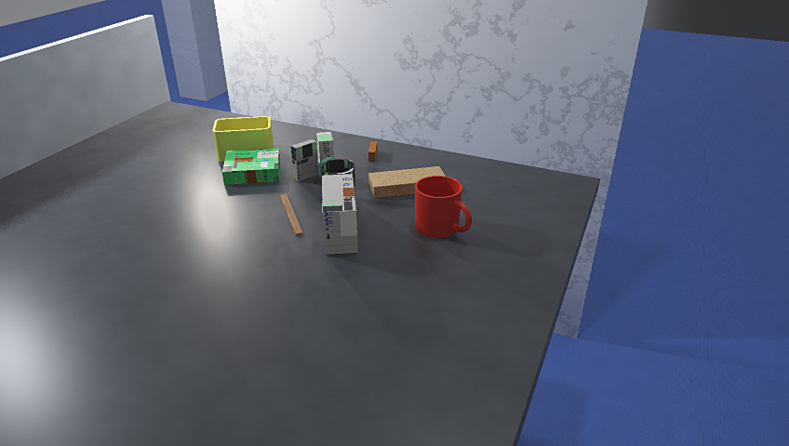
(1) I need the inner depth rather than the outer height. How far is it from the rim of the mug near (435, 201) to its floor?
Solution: 2.9 inches
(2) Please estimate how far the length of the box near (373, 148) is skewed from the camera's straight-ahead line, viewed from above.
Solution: 4 deg
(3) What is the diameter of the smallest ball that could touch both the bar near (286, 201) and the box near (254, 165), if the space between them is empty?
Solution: 2.6 inches
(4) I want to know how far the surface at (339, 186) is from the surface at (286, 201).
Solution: 6.4 inches
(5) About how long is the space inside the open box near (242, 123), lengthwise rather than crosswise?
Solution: 4.4 inches
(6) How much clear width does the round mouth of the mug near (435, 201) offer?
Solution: 3.0 inches
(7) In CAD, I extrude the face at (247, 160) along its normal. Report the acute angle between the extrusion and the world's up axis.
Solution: 0 deg
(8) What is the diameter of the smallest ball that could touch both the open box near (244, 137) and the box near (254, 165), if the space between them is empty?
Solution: 0.4 inches
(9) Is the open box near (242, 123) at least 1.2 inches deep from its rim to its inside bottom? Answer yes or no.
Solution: yes
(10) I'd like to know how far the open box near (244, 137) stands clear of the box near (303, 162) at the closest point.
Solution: 4.7 inches
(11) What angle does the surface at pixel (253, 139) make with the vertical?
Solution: 0 deg
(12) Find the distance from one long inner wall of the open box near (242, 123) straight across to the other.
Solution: 2.6 inches
